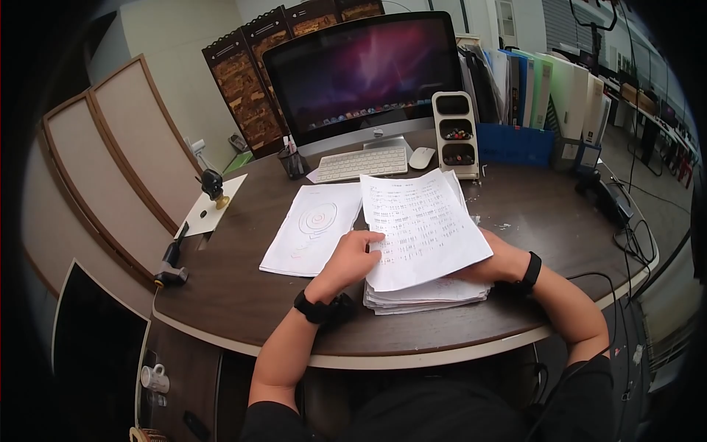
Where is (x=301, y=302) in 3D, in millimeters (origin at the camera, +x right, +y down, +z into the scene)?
(-89, 106, 300)

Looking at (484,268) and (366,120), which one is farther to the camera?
(366,120)

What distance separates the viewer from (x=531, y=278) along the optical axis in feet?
0.849

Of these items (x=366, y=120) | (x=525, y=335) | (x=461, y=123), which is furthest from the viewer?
(x=366, y=120)

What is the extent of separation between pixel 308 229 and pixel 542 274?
49.7 centimetres

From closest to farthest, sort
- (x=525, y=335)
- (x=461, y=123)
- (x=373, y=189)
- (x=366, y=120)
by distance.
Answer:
(x=525, y=335), (x=373, y=189), (x=461, y=123), (x=366, y=120)

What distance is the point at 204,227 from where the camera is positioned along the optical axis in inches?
26.74

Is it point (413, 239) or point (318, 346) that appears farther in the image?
point (413, 239)

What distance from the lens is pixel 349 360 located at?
1.074 ft

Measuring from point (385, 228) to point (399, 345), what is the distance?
220mm

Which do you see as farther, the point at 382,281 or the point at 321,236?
the point at 321,236

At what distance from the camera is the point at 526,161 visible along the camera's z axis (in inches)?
21.01

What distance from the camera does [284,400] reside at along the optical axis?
0.864 feet

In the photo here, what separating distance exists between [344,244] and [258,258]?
0.967ft

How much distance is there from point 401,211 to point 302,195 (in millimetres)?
313

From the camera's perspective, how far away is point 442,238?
0.377 metres

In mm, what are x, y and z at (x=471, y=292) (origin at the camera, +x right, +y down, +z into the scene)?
(177, 108, 333)

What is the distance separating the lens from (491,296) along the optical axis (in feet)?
1.117

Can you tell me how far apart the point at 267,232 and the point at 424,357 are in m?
0.480

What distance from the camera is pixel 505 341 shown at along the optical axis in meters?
0.289

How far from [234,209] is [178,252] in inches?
11.47

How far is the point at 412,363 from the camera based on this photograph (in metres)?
0.311

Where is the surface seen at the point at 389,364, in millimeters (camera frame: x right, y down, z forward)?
(40, 222, 315)
